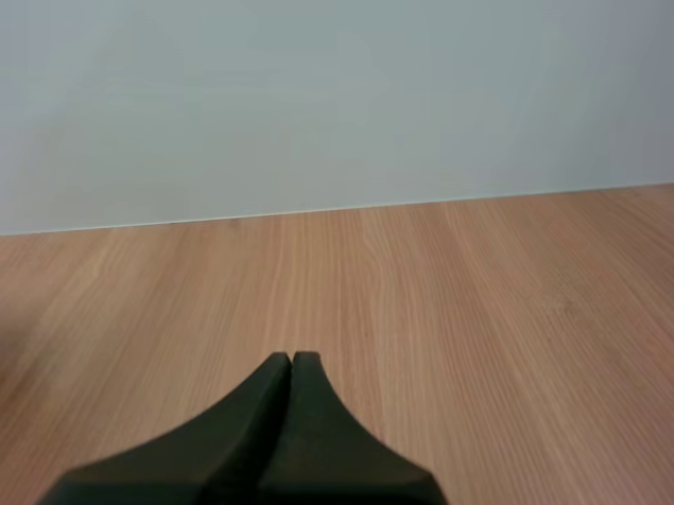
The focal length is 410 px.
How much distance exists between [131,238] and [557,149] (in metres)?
0.436

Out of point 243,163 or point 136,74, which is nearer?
point 136,74

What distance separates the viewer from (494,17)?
32.9cm

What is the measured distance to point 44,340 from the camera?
31.1cm

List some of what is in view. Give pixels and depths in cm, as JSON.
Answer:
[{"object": "table", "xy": [476, 295], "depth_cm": 31.3}]

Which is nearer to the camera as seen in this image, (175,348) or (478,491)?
(478,491)

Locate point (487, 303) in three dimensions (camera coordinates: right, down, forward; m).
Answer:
(0.112, 0.038, 0.305)

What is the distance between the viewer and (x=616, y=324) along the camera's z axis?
279 mm

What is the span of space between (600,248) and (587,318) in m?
0.093

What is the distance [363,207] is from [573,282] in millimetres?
207

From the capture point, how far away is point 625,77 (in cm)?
35.9

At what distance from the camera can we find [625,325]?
27.7 centimetres

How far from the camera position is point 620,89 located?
36.4 cm

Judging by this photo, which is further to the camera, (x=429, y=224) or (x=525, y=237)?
(x=429, y=224)

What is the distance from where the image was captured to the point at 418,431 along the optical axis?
22.8 centimetres

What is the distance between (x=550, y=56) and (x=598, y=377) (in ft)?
0.866

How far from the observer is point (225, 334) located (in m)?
0.301

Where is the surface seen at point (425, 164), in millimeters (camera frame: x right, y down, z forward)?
(87, -86, 405)
